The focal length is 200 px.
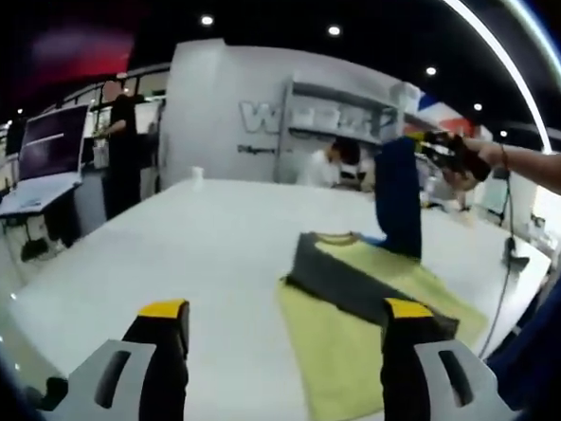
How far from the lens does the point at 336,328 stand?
20.9 centimetres

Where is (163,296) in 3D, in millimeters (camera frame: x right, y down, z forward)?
(-180, 130, 250)

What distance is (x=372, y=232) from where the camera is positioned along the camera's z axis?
47.5cm

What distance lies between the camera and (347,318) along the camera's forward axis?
22.3 centimetres

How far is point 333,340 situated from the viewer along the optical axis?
19.1 centimetres

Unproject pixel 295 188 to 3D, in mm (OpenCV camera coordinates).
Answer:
(66, -100, 897)

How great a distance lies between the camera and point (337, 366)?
0.516 feet

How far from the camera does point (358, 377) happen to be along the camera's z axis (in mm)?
138

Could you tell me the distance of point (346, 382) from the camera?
0.445ft

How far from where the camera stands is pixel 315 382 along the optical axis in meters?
0.14

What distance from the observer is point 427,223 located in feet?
1.76

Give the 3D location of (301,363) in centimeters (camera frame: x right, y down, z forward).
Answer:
(2.3, 16.2, 16.7)
